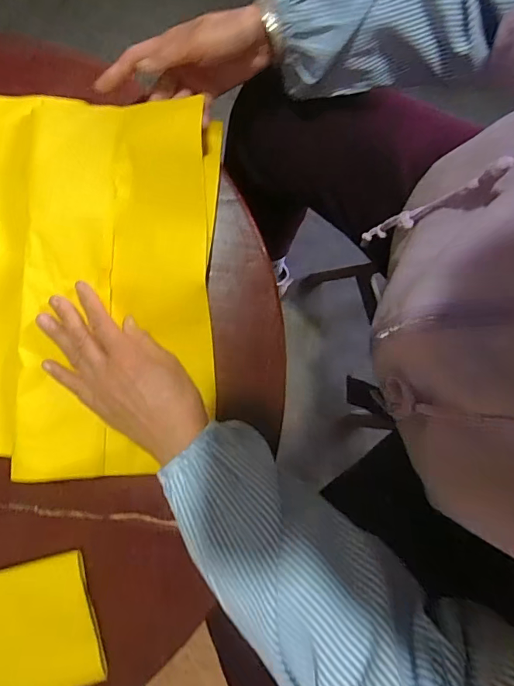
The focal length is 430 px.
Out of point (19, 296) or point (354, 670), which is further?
point (19, 296)

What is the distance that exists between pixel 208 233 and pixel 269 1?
8.44 inches

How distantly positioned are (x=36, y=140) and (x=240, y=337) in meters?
0.292

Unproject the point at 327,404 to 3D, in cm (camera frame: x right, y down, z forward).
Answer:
(13.2, 11.0, 100.7)

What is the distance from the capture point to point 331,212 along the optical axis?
54.5 centimetres

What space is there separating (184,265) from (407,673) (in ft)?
1.011

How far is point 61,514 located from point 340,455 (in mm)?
649

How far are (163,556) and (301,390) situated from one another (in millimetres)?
595

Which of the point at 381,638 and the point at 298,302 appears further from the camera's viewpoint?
the point at 298,302

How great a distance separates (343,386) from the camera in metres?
1.008

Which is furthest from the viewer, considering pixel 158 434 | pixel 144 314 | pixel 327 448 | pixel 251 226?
pixel 327 448

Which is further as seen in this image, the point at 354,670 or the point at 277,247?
the point at 277,247

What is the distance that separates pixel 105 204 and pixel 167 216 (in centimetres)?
6.6

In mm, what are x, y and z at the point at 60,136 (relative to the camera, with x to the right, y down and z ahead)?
(-198, -209, 377)

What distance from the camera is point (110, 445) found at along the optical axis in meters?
0.407

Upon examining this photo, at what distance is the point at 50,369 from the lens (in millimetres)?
392

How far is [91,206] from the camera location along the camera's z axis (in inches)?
15.44

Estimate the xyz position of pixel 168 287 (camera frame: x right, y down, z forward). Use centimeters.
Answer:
(-8.8, -5.7, 40.2)

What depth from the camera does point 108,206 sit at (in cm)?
39.5

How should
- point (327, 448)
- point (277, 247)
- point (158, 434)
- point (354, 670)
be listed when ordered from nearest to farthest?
point (354, 670), point (158, 434), point (277, 247), point (327, 448)

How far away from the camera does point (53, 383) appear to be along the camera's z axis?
0.391 metres

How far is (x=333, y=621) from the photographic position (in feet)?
1.050

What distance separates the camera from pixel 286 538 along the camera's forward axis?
33.9 centimetres
